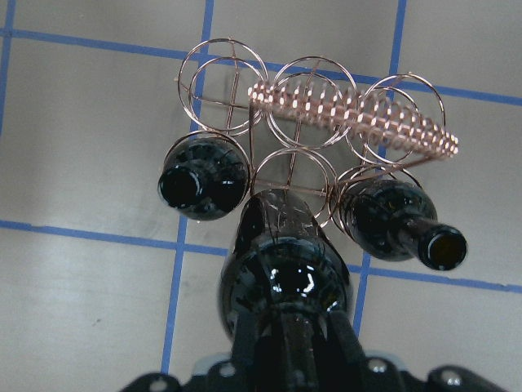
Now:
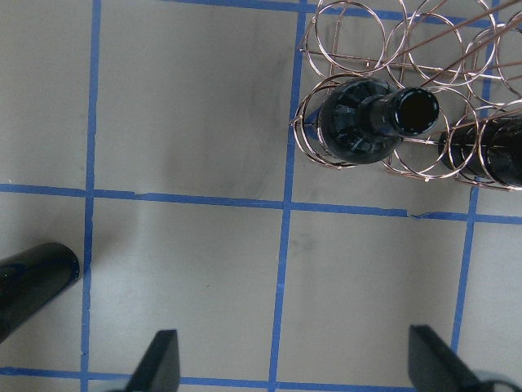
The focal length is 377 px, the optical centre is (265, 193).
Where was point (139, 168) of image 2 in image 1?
[36, 201]
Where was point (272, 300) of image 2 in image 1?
[161, 339]
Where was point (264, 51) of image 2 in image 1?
[164, 97]
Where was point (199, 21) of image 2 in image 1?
[102, 65]
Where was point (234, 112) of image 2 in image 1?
[132, 153]
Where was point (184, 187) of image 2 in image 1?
[80, 222]
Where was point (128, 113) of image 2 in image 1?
[29, 148]
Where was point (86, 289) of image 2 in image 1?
out of view
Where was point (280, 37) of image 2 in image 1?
[180, 84]
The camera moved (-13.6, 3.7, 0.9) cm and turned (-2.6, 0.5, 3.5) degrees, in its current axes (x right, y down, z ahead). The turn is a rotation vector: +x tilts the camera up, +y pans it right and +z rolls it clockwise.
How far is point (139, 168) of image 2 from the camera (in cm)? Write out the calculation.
In image 1: (36, 201)
Lens distortion: small
With the camera's turn undone = (36, 201) rotated by (2.6, -0.5, -3.5) degrees = (32, 198)
Parallax in x = 32 − 139 = -107 px
Pixels from centre = 32 − 265 = -233 px
Depth = (focal length × move right − pixels from centre × move ahead) ÷ parallax = (377 × (-13.6) − (-233) × 0.9) ÷ (-107) = (-5127.2 − (-209.7)) ÷ (-107) = -4917.5 ÷ (-107) = 46.0 cm
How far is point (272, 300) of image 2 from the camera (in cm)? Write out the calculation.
In image 1: (161, 339)
Lens distortion: small
With the camera's turn undone = (161, 339) rotated by (2.6, -0.5, -3.5) degrees = (168, 326)
Parallax in x = 168 − 272 = -104 px
Pixels from centre = 168 − 265 = -97 px
Depth = (focal length × move right − pixels from centre × move ahead) ÷ parallax = (377 × (-13.6) − (-97) × 0.9) ÷ (-104) = (-5127.2 − (-87.3)) ÷ (-104) = -5039.9 ÷ (-104) = 48.5 cm
